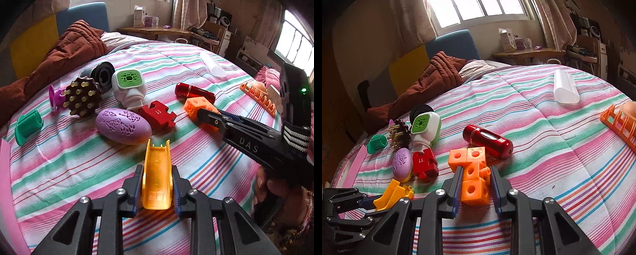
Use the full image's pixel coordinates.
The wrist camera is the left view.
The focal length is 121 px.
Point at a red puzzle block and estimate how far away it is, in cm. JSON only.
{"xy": [159, 115], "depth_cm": 15.3}
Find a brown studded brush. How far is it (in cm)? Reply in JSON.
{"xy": [82, 97], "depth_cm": 14.3}
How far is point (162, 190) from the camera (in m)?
0.098
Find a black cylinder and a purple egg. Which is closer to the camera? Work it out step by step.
Black cylinder: pixel (103, 75), depth ≈ 18.5 cm
Purple egg: pixel (123, 126), depth ≈ 13.1 cm
Compare the depths: 13.1 < 18.5
Closer to the camera: purple egg
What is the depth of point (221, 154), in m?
0.145
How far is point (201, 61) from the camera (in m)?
0.328
